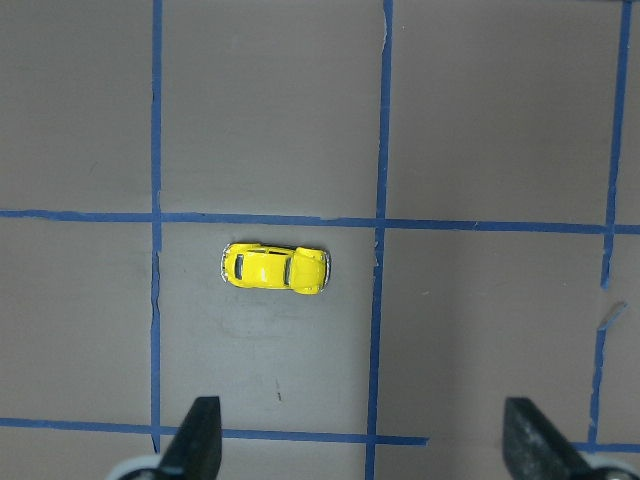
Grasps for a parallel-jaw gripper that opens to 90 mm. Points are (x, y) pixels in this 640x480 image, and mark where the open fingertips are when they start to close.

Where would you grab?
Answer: [[273, 294], [278, 237]]

